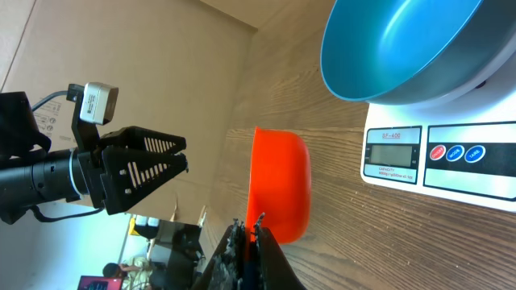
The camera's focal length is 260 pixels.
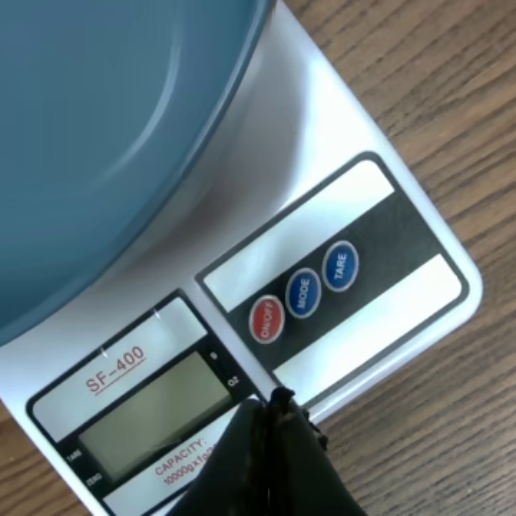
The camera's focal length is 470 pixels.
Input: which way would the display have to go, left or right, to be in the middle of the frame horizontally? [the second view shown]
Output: Right.
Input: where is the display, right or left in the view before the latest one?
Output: Right.
